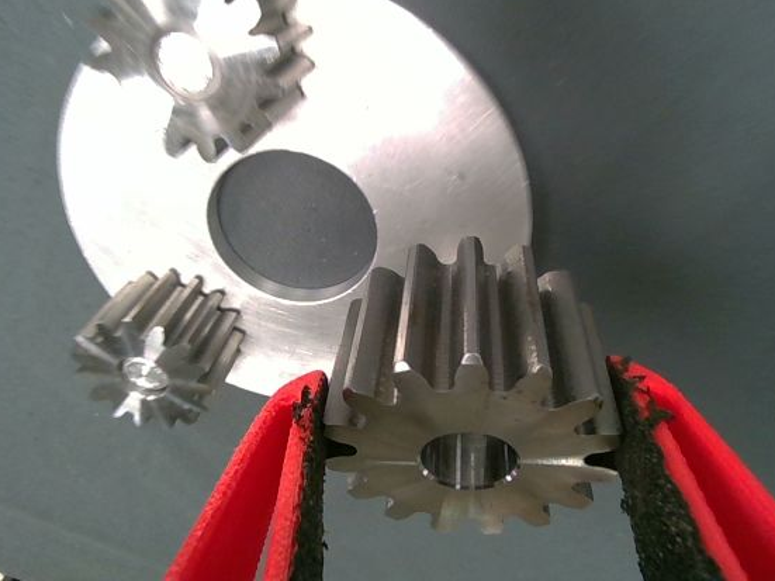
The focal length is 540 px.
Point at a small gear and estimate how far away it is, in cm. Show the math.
Pixel: (162, 342)
Opposite edges: (114, 403), (209, 293)
Apparent span = sqrt((209 - 114)^2 + (403 - 293)^2) = 145 px
Physical span ≈ 4.3 cm
Distance = focal length * physical span / apparent span = 540 * 4.3 / 145 = 16.0 cm
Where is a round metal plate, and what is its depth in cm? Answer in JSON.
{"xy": [395, 110], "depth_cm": 14.4}
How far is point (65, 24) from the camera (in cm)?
14.6
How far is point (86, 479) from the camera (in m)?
0.24
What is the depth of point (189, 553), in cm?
6.0
